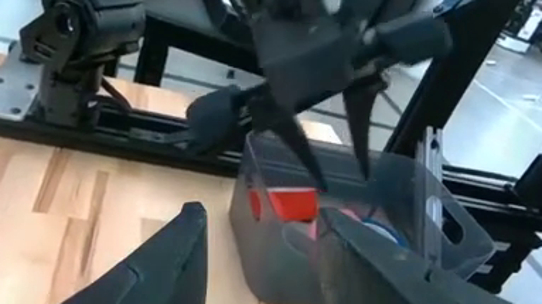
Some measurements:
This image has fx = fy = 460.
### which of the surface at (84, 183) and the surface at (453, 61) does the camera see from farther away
surface at (453, 61)

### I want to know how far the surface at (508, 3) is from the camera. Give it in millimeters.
443

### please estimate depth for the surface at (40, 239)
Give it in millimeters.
328

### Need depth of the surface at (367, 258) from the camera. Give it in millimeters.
80

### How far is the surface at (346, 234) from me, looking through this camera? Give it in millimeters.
91

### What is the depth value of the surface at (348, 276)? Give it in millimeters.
87

